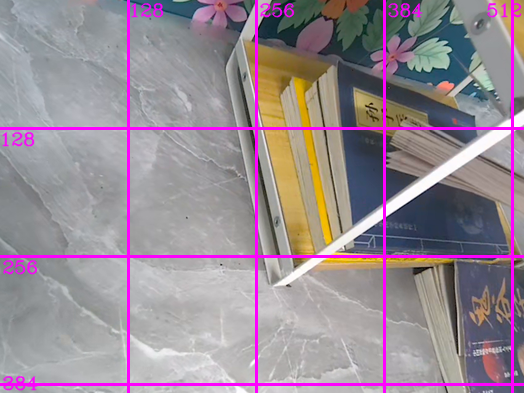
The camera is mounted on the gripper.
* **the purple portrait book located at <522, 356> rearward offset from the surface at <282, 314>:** 3.5 in
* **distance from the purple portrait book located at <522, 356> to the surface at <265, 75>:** 13.8 in
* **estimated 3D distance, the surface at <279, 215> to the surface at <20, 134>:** 7.3 in
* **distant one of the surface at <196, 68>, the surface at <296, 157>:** the surface at <196, 68>
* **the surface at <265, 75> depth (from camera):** 14.5 in
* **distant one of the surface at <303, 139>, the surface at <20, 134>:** the surface at <303, 139>
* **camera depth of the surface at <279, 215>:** 12.2 in
